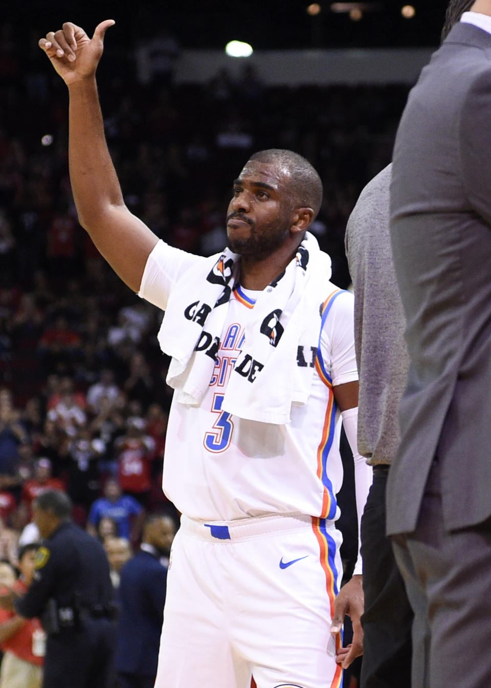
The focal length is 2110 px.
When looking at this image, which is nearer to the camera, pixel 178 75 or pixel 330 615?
pixel 330 615

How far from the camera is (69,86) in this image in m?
6.82

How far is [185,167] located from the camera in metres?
36.8

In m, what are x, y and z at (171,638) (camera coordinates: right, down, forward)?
(-0.22, 0.88, 6.30)

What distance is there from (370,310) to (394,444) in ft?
1.12

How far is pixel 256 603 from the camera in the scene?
6.11 metres

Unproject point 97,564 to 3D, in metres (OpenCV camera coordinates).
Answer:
(-0.98, 1.46, 14.05)

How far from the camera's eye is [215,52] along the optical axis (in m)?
40.5

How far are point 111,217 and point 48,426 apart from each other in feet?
61.8

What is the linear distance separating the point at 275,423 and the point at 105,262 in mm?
26791

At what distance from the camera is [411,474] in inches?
138

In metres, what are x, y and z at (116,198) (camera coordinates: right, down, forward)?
(-0.43, -0.48, 7.04)

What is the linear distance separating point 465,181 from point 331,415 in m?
3.20

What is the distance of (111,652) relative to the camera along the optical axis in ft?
46.9

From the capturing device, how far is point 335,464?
6.57 metres

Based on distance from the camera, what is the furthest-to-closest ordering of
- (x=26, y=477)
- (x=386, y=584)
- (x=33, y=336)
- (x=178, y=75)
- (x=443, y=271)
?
(x=178, y=75)
(x=33, y=336)
(x=26, y=477)
(x=386, y=584)
(x=443, y=271)

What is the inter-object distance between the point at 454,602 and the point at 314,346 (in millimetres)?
3244

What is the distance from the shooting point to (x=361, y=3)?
39812mm

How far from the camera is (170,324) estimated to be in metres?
6.79

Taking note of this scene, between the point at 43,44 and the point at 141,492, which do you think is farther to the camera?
the point at 141,492

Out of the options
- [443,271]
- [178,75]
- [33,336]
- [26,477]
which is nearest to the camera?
[443,271]

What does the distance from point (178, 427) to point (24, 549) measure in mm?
9710

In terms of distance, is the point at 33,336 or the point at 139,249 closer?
the point at 139,249
